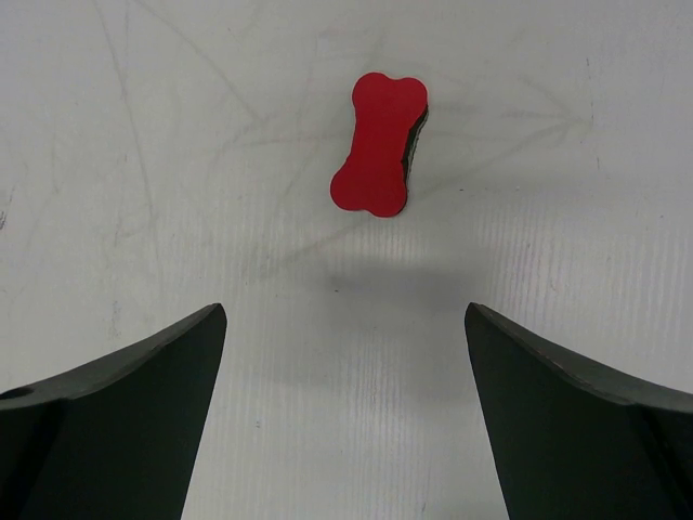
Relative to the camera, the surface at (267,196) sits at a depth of 250 mm.
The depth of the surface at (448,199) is 229 mm.
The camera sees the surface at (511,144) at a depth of 221 mm.
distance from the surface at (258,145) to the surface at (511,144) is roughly 143 mm
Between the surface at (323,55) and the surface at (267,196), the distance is 86 mm.
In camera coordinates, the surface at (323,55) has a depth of 240 mm.
